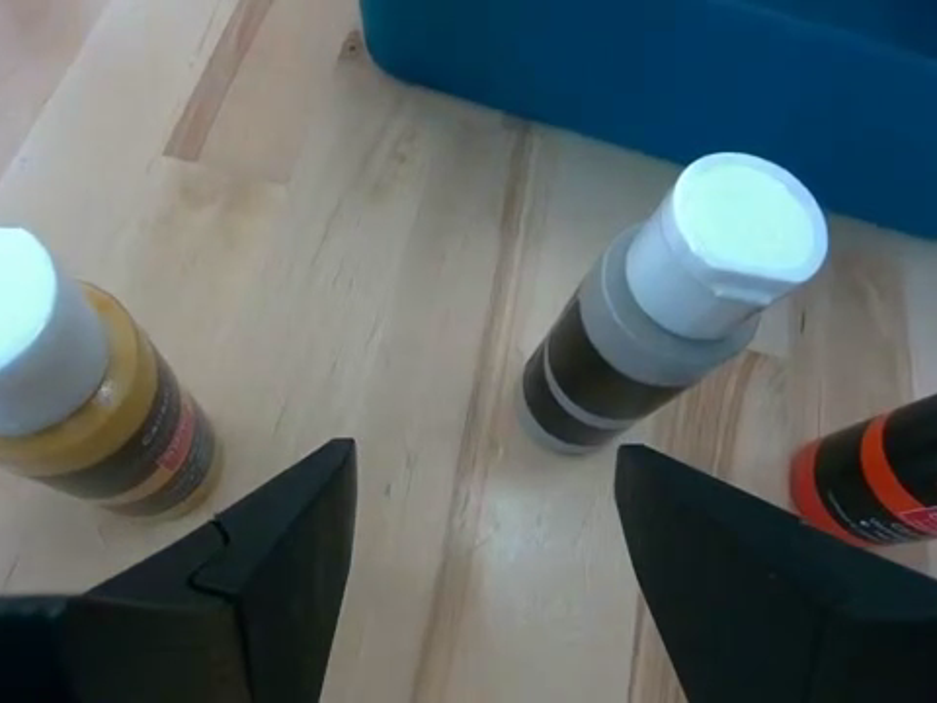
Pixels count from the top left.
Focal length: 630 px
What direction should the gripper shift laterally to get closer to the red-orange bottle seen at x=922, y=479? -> right
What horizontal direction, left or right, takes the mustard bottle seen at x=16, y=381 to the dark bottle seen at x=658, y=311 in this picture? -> right
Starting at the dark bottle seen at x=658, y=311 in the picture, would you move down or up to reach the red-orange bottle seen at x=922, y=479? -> down
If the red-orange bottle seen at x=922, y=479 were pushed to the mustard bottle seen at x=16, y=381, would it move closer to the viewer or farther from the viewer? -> closer
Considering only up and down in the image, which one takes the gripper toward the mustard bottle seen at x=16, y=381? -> up
